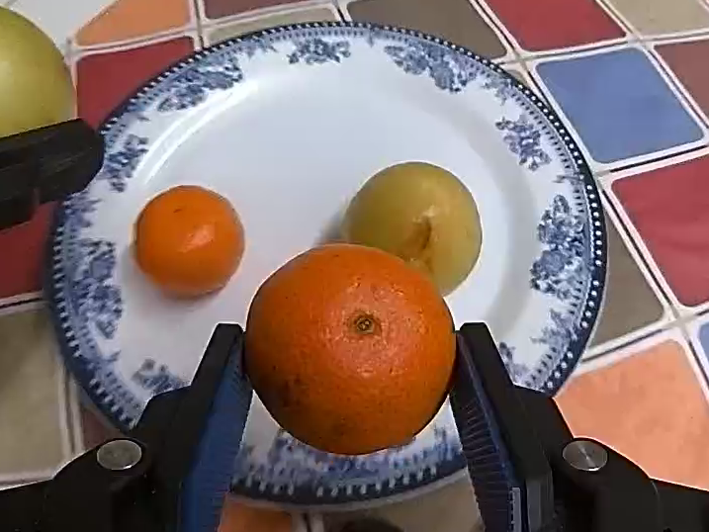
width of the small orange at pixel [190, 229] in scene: 4 cm
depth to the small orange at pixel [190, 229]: 20 cm
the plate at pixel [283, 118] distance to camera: 27 cm
